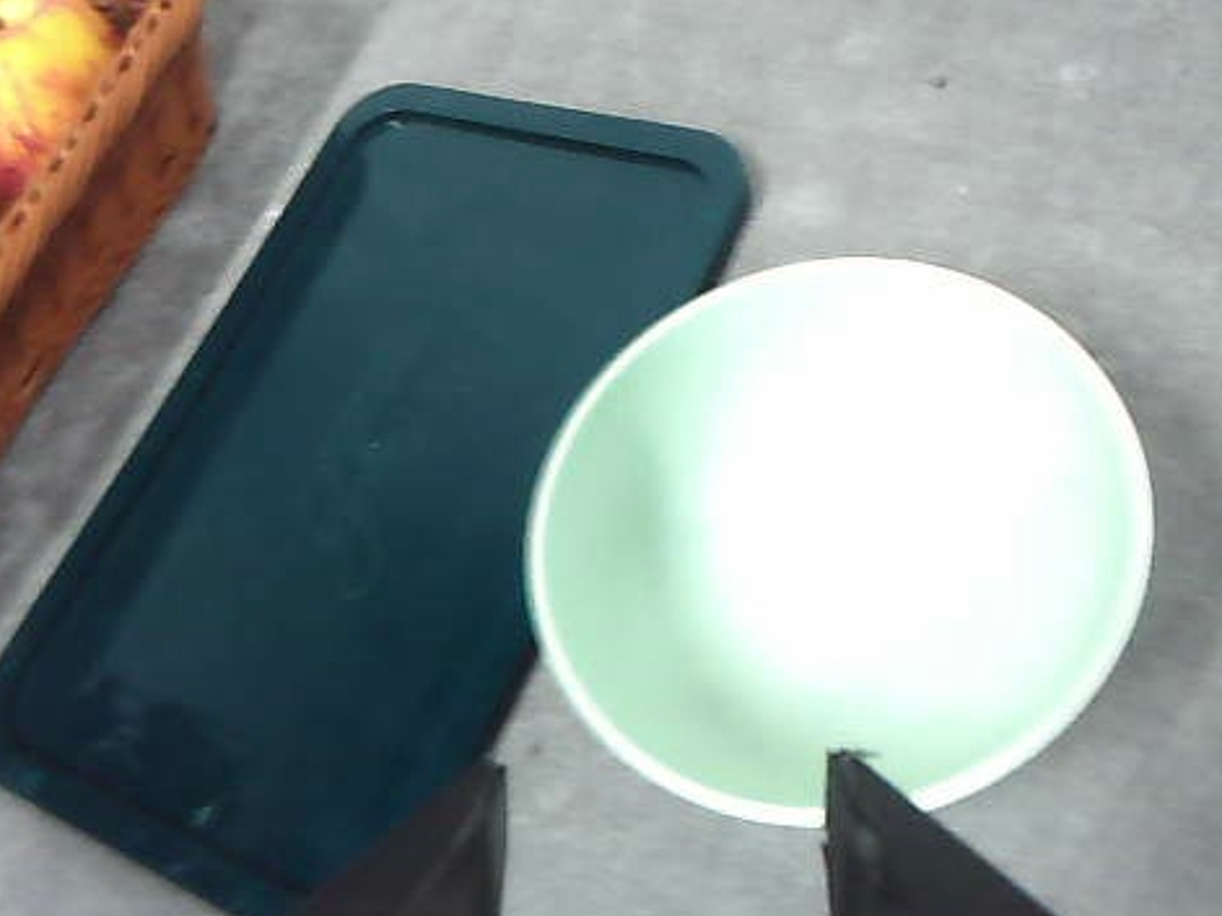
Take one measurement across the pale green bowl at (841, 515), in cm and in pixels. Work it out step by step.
Actual size: about 13.9 cm
Edge pixels: (527, 586), (1148, 492)
Apparent size = sqrt((1148 - 527)^2 + (586 - 492)^2) = 628 px
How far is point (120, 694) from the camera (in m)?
0.353
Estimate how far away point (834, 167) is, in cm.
36.9
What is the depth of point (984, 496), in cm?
31.3
